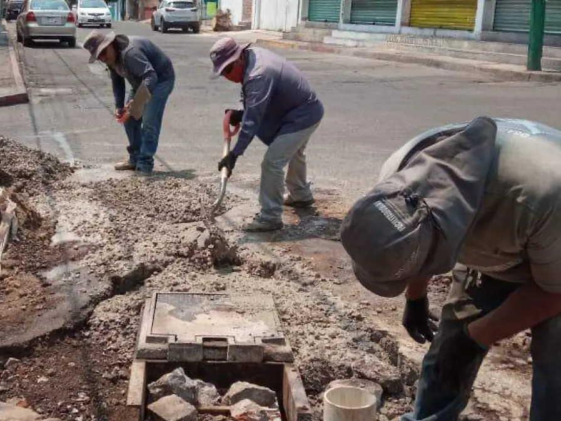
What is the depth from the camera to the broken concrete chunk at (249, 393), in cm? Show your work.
Edges: (223, 396), (276, 399)
True size across the line of sight ≈ 24.0 cm
Size in the image = √((276 − 223)² + (399 − 396)²) = 53 px
Focal length ≈ 750 px
Distance = focal length × true size ÷ size in the image = 750 × 24.0 ÷ 53 = 339.6 cm
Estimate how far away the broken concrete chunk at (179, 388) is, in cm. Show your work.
Edges: (147, 387), (219, 395)
True size across the line of sight ≈ 32.7 cm
Size in the image = √((219 − 147)² + (395 − 387)²) = 72 px
Distance = focal length × true size ÷ size in the image = 750 × 32.7 ÷ 72 = 340.6 cm
